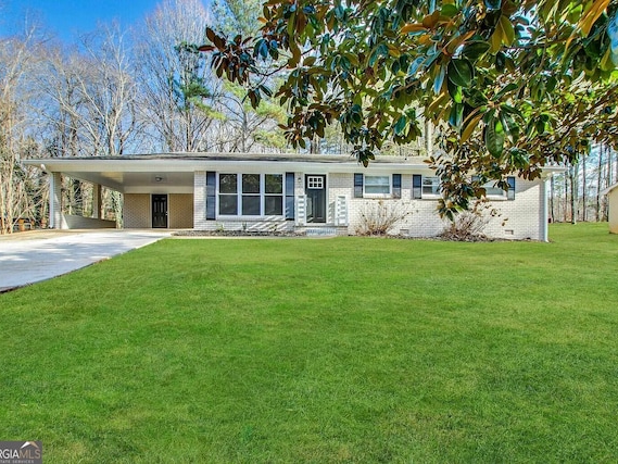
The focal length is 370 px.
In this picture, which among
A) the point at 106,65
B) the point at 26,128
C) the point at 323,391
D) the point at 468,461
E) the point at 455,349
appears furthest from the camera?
the point at 106,65

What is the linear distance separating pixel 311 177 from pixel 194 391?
12.3 meters

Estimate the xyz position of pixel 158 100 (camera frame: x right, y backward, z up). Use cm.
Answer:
(-992, -2487, 865)

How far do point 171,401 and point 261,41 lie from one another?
7.05 ft

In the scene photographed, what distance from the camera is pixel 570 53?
1339mm

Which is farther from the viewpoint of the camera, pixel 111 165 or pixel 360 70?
pixel 111 165

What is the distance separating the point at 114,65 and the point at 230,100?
7778mm

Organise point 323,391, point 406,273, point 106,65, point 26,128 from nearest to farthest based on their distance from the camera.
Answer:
point 323,391
point 406,273
point 26,128
point 106,65

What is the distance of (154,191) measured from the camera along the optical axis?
19.7 meters

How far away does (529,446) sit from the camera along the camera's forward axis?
1.75m

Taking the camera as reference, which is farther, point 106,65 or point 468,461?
point 106,65

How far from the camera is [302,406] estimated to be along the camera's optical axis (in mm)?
2135

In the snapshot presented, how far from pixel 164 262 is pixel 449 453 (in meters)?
5.67

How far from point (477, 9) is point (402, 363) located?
2214 mm

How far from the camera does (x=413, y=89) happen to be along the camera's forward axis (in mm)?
1745

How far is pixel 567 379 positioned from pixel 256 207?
40.6ft

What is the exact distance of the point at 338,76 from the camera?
97.4 inches

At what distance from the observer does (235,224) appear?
13.9 metres

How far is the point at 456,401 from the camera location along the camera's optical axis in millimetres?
2156

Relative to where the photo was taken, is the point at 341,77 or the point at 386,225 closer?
the point at 341,77

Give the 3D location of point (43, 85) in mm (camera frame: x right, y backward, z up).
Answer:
(-15246, -21973, 8448)

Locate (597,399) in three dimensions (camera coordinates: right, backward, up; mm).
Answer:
(1688, -2126, -977)

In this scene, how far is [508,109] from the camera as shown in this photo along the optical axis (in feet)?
4.43
